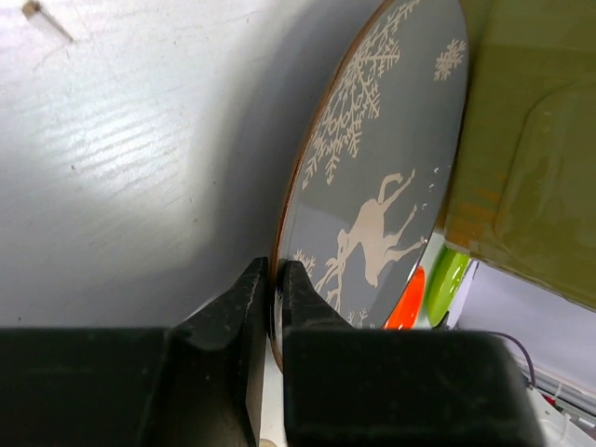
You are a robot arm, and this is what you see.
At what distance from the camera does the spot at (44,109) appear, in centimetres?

About 7.7 centimeters

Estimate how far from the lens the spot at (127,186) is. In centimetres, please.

About 9.8 centimeters

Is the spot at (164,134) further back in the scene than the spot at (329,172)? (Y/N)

N

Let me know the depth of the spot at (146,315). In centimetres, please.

About 11.8 centimeters

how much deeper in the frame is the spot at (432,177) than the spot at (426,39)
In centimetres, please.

About 8.4 centimeters

